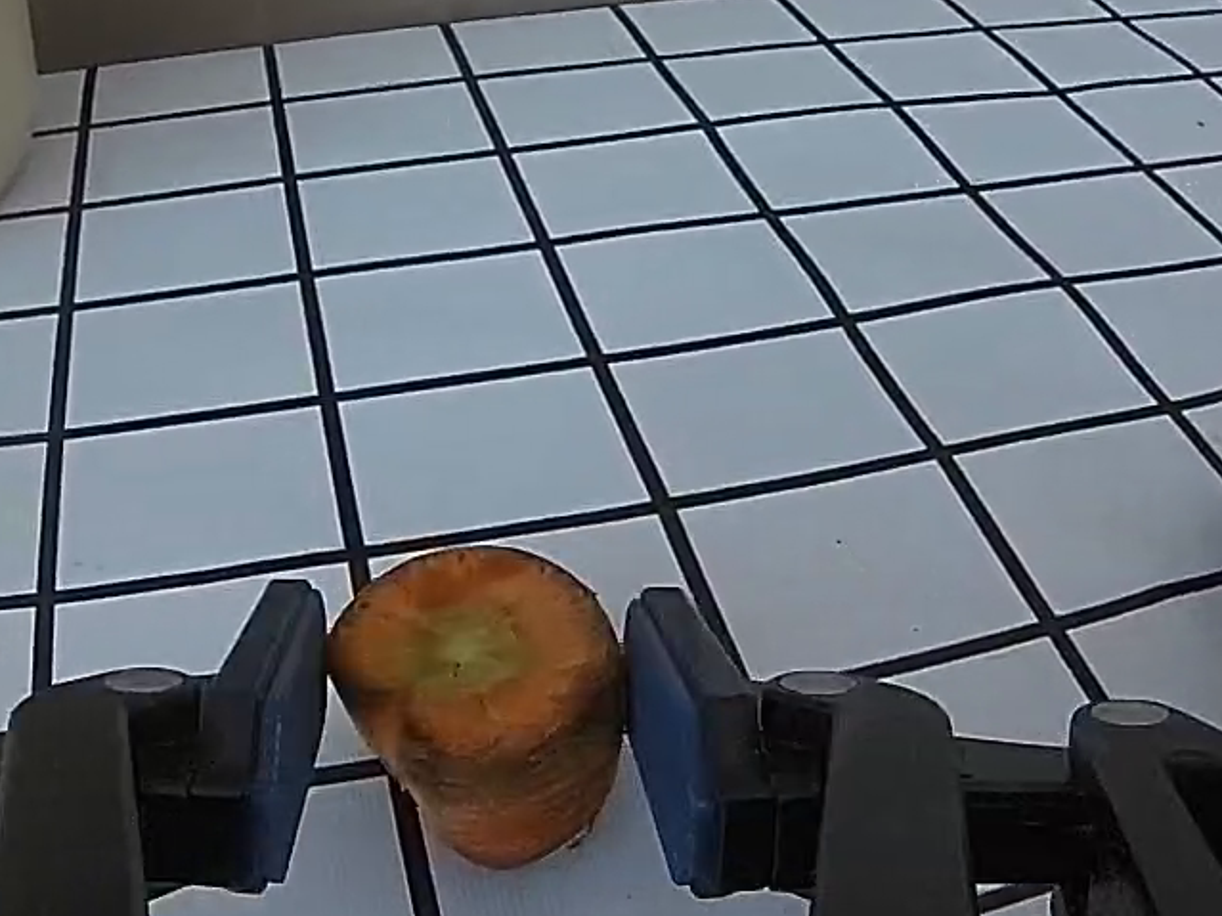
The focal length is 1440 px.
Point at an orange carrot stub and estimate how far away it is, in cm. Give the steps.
Position in the image: (475, 660)
Edges: (381, 760), (612, 633)
Span in pixels = sqrt((612 - 381)**2 + (760 - 633)**2) = 264 px
Physical span ~ 2.7 cm
Distance from the camera = focal length * physical span / span in pixels = 1440 * 2.7 / 264 = 14.7 cm
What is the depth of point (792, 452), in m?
0.223
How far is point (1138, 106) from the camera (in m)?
0.326
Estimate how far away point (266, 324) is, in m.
0.260
